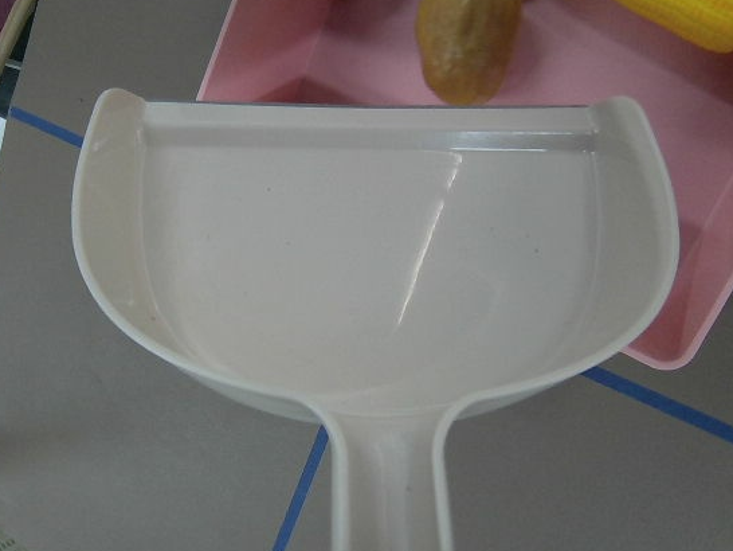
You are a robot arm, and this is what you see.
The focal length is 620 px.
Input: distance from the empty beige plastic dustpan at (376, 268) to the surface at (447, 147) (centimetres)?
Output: 6.1cm
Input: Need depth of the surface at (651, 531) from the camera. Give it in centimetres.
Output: 41.3cm
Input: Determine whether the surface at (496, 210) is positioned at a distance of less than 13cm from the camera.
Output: Nope
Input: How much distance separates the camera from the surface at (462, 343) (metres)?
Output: 0.223m
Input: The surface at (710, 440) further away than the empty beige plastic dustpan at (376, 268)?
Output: Yep
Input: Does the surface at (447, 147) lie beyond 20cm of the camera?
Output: Yep
